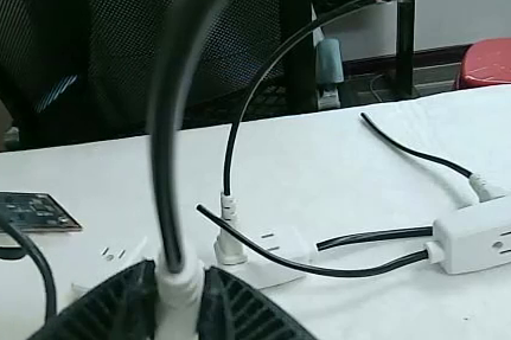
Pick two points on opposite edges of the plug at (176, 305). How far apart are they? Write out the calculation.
Real span ≈ 1.0 cm
Opposite edges: (155, 305), (199, 307)
Span in the image = √((199 − 155)² + (307 − 305)²) = 44 px
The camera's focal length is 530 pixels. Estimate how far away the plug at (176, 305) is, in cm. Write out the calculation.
Distance from the camera = focal length × real span / span in the image = 530 × 1.0 / 44 = 12.0 cm
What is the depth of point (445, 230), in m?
0.280
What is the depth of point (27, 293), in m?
0.335
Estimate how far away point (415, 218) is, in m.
0.327
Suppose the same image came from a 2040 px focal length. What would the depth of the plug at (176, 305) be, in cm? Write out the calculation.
Distance from the camera = focal length × real span / span in the image = 2040 × 1.0 / 44 = 46.4 cm
